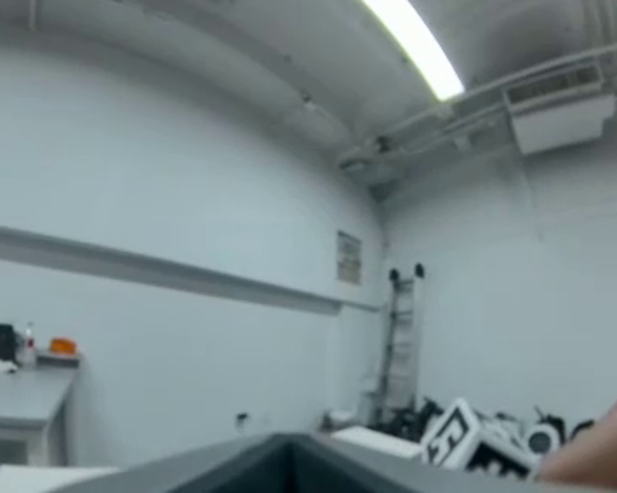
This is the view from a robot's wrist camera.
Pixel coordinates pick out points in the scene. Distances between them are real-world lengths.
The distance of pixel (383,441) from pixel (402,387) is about 2.5 metres.
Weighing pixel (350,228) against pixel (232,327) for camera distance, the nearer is pixel (232,327).
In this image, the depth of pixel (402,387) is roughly 2.6 metres.
